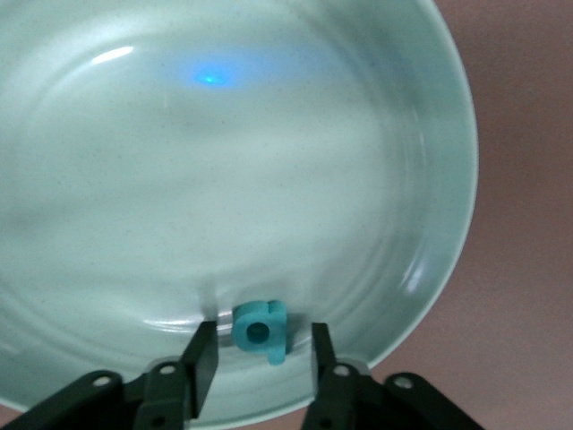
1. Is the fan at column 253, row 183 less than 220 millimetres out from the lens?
This photo doesn't show any fan.
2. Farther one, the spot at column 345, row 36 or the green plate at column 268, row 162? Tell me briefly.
Probably the green plate at column 268, row 162.
